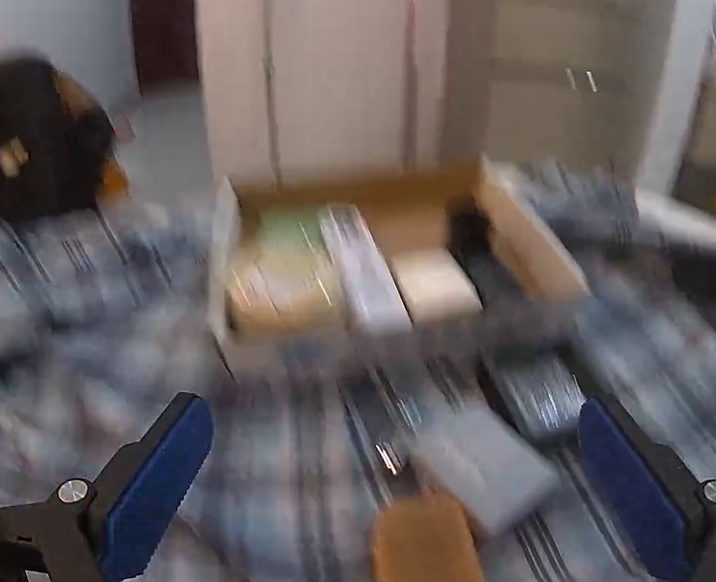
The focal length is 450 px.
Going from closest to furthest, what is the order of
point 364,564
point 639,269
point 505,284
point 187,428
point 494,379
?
point 187,428, point 364,564, point 494,379, point 505,284, point 639,269

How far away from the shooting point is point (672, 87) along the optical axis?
127.1 cm

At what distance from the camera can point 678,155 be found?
147.9 centimetres

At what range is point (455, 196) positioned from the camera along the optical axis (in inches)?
16.46

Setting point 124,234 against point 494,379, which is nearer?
point 494,379

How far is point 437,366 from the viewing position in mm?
276

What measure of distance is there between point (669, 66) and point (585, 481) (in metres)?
1.730

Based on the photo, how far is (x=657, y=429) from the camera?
0.223m

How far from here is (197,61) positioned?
3.608 meters

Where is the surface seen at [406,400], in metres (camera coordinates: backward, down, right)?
(-0.255, 0.065, 0.028)

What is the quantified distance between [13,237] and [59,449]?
0.258 m

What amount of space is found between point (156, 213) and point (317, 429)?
29.1 centimetres

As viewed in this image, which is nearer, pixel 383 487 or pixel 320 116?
pixel 383 487

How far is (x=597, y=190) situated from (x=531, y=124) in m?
1.019

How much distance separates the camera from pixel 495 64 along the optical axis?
114.5 cm

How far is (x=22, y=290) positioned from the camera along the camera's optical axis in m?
0.283

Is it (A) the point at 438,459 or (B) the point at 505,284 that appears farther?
(B) the point at 505,284

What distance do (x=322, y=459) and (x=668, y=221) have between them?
0.470 metres

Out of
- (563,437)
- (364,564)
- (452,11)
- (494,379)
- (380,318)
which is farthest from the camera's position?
(452,11)

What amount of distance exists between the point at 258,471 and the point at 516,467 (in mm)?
132

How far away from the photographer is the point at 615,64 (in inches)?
45.20

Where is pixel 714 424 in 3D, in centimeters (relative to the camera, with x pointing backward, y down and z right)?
(-21.8, 9.5, 23.6)

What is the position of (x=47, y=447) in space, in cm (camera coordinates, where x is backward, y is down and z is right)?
(-20.6, 9.5, -18.7)
